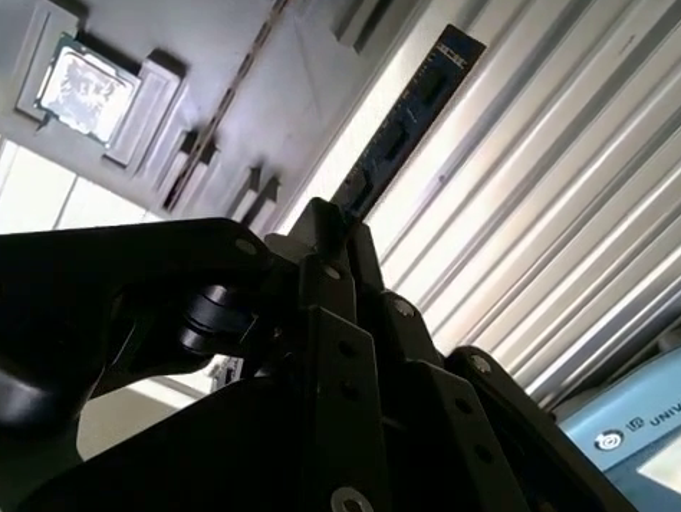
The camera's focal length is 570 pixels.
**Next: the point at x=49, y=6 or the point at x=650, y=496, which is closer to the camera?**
the point at x=49, y=6

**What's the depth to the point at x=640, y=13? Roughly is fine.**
26 cm

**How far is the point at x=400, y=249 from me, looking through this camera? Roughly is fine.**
32 cm

